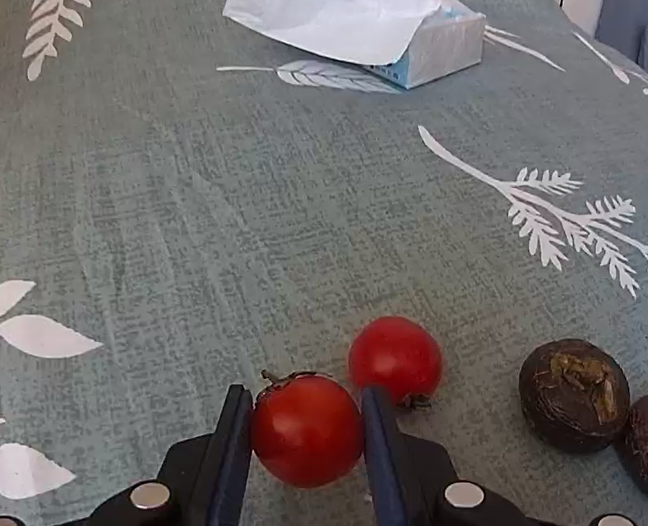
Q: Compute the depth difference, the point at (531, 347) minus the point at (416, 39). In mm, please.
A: -96
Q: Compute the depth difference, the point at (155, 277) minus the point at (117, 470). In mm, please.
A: 52
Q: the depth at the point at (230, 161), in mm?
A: 232
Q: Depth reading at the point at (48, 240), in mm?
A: 187
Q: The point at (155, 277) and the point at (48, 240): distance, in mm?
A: 53
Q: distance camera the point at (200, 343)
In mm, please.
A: 165
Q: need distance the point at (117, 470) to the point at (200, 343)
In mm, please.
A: 52
